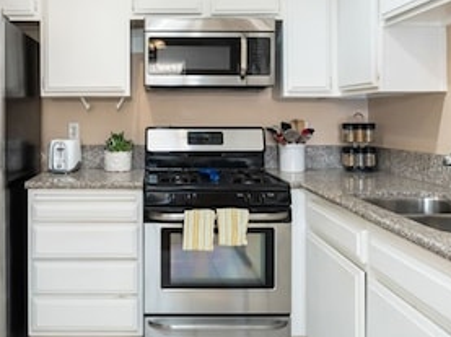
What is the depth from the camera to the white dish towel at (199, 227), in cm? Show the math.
Edge pixels: (199, 209), (199, 251)
Real span across the line of sight ≈ 21.5 cm
Span in the image = 251 - 209 = 42 px
Focal length ≈ 470 px
Depth = focal length · real span / span in the image = 470 · 21.5 / 42 = 240.6 cm
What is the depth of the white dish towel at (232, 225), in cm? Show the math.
Edge pixels: (232, 208), (232, 246)
Real span across the line of sight ≈ 19.6 cm
Span in the image = 246 - 208 = 38 px
Depth = focal length · real span / span in the image = 470 · 19.6 / 38 = 242.4 cm
